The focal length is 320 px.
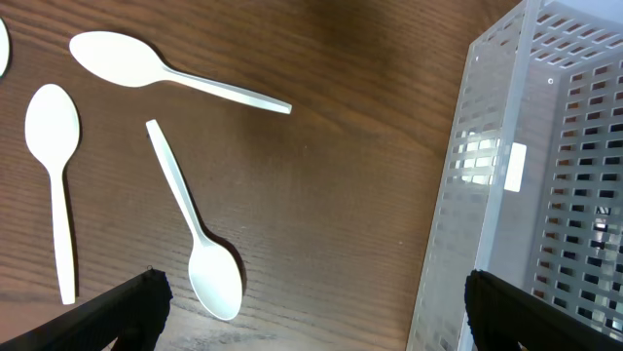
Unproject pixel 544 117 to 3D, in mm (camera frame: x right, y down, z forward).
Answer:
(225, -57, 304)

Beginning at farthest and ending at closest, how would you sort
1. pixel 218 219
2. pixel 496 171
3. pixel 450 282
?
pixel 218 219 → pixel 450 282 → pixel 496 171

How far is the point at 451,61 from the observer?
29.4 cm

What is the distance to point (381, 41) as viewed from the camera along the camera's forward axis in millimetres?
285

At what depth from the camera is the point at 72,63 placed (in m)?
0.248

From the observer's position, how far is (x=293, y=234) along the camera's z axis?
271 millimetres

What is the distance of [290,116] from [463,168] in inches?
5.86

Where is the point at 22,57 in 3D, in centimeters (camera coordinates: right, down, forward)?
(-22.6, -9.3, 24.3)

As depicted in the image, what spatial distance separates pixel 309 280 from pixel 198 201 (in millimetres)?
115

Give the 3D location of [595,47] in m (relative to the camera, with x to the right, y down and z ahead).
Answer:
(0.236, -0.108, 0.263)

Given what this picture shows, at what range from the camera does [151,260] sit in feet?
0.835

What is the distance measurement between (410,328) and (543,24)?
0.278 metres

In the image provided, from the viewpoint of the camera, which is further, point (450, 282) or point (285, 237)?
point (285, 237)

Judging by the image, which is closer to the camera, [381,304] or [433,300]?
[433,300]

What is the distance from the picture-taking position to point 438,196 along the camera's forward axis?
28.8 centimetres

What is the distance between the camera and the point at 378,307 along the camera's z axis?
0.281 m

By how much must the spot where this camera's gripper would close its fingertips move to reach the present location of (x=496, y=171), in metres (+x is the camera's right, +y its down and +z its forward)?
(0.121, -0.037, 0.109)

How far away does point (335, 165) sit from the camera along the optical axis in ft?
0.909

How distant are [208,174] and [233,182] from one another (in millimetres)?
21

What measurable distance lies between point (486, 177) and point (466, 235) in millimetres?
43

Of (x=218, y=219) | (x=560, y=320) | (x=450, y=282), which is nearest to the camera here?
(x=560, y=320)

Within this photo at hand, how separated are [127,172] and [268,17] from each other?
174 mm

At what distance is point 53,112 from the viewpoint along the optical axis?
244mm

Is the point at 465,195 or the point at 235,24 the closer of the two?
the point at 465,195

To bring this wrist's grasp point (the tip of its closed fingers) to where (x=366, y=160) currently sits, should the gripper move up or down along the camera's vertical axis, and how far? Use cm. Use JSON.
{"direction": "up", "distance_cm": 4.8}

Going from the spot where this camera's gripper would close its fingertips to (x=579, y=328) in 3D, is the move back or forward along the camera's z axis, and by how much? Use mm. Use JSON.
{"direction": "back", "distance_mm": 35}

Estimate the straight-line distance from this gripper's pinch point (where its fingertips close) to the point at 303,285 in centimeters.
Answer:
18.7
